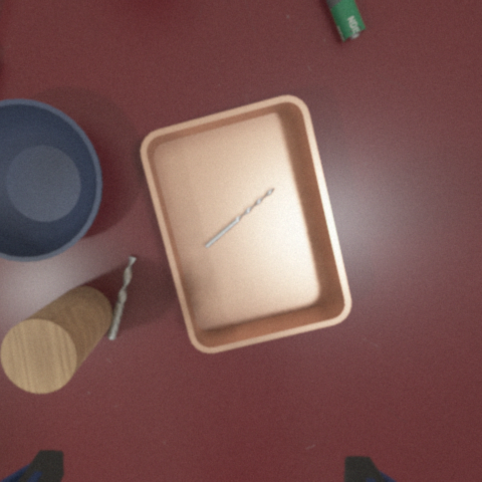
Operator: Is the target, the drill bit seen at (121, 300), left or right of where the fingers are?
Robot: left
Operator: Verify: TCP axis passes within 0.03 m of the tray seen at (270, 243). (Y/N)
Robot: N
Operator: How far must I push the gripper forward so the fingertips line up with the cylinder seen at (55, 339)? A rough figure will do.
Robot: 9 cm
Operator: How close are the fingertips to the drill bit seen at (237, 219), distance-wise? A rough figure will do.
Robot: 17 cm
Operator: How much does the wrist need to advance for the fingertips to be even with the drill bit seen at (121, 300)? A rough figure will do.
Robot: 16 cm
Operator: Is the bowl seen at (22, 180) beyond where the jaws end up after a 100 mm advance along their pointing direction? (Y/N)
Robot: Y
